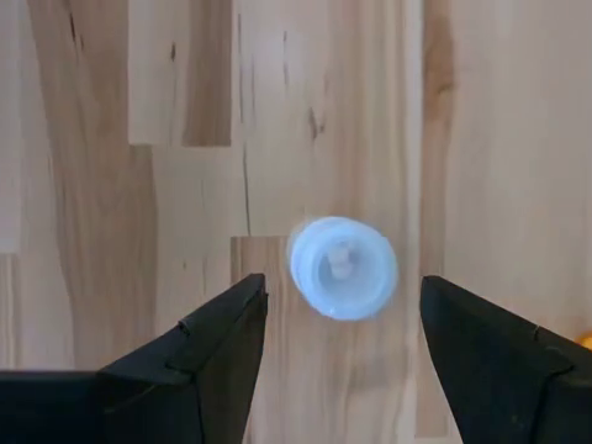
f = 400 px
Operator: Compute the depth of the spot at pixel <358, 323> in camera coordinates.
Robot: That's 18.9 centimetres.
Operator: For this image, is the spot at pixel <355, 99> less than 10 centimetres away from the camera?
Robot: No.
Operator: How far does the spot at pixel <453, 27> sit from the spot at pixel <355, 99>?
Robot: 5.9 centimetres or so.
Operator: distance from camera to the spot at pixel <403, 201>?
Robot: Around 18.8 centimetres.
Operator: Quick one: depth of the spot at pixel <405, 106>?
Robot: Looks like 18.6 centimetres.
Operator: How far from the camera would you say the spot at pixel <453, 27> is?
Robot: 18.6 centimetres, roughly.
